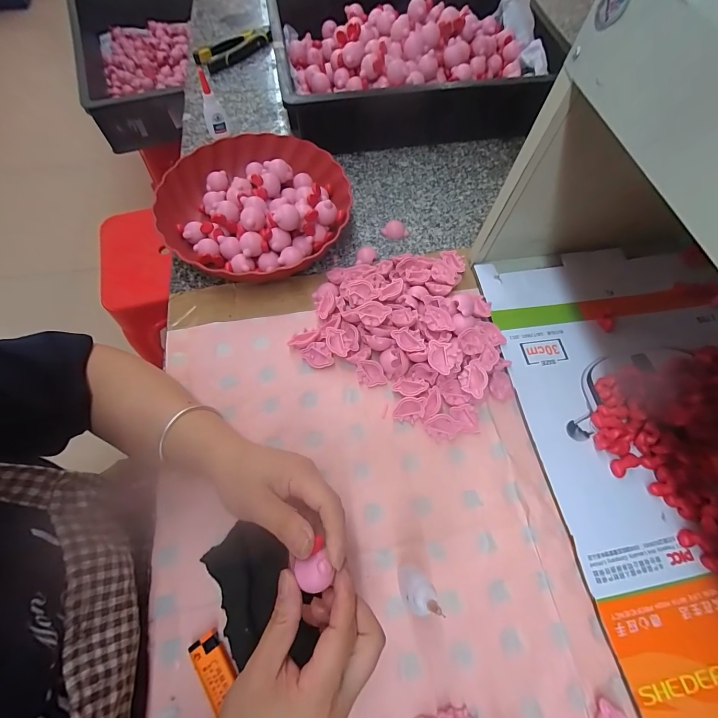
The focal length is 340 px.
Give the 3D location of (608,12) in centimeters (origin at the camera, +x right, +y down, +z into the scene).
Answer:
(15.7, -21.8, 21.4)

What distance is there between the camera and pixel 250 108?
56.6 centimetres

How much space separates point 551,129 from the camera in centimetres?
28.7

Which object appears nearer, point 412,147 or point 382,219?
point 382,219

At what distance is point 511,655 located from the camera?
287 mm

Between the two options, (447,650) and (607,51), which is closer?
(607,51)

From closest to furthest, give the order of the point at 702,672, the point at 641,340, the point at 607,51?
the point at 607,51
the point at 702,672
the point at 641,340

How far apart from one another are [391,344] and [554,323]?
7.86 inches

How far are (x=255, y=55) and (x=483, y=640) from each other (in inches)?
36.00

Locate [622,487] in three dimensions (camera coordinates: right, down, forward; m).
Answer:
(0.255, 0.124, 0.329)

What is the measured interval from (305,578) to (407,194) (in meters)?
0.490

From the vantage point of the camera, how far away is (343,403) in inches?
14.47

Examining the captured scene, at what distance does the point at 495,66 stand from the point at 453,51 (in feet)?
0.378

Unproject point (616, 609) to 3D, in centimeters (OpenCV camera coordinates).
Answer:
(21.7, 21.1, 28.7)

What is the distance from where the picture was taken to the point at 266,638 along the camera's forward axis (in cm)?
21.7

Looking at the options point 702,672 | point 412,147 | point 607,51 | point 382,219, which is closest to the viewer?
point 607,51

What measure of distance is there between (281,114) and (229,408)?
501 millimetres

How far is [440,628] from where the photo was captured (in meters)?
0.292

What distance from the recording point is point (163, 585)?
29.1cm

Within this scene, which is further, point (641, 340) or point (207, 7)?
point (207, 7)

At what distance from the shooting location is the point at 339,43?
1.706 feet

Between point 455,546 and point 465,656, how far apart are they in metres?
0.081

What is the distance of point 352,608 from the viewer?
22.7 centimetres
